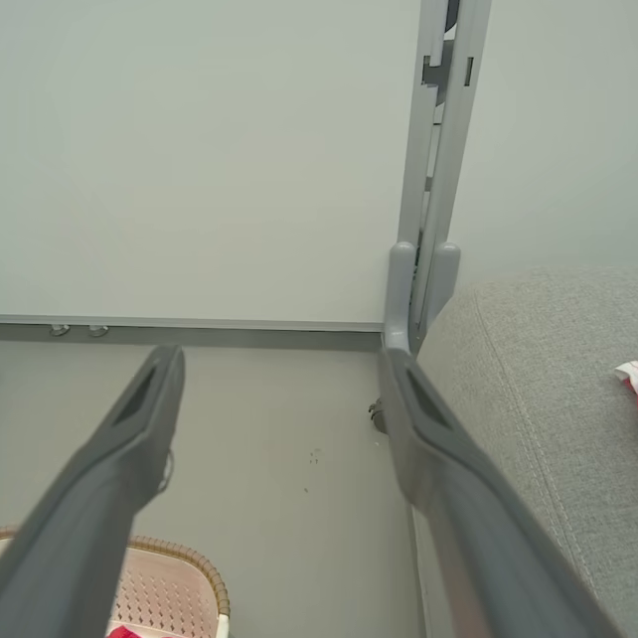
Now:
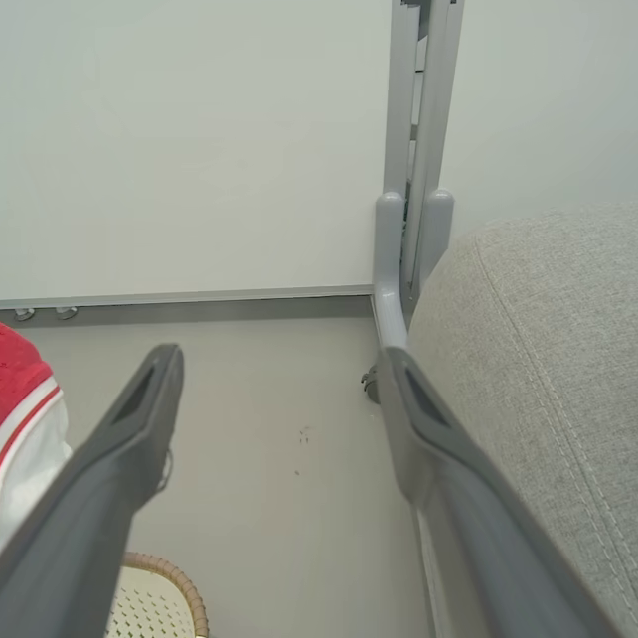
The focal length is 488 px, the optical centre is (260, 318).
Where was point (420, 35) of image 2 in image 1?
[438, 101]
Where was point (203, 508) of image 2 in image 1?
[219, 516]
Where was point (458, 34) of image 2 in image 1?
[470, 111]
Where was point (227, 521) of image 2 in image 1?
[240, 529]
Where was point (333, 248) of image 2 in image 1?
[349, 288]
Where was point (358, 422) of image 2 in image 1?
[364, 448]
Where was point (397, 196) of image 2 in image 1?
[409, 245]
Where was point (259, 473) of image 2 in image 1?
[272, 488]
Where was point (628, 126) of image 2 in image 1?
[619, 197]
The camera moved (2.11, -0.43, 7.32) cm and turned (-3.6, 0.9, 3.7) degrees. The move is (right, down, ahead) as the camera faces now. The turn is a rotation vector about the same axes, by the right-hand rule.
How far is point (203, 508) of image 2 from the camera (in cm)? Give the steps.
Same point in image 1: (219, 516)
Lens distortion: small
Corrected for the turn = (219, 516) rotated by (3.6, -0.9, -3.7) degrees = (224, 484)
Disparity in y = 484 - 508 = -24 px
Pixels from centre = 484 - 318 = 166 px
Depth = (focal length × move down - pixels from centre × move ahead) / disparity = (488 × (-0.43) - 166 × 7.32) / (-24) = (-209.84 - 1215.12) / (-24) = -1424.96 / (-24) = 59.4 cm
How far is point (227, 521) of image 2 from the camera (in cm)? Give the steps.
Same point in image 1: (240, 529)
Lens distortion: small
Corrected for the turn = (240, 529) rotated by (3.6, -0.9, -3.7) degrees = (245, 495)
Disparity in y = 495 - 521 = -26 px
Pixels from centre = 495 - 318 = 177 px
Depth = (focal length × move down - pixels from centre × move ahead) / disparity = (488 × (-0.43) - 177 × 7.32) / (-26) = (-209.84 - 1295.64) / (-26) = -1505.48 / (-26) = 57.9 cm
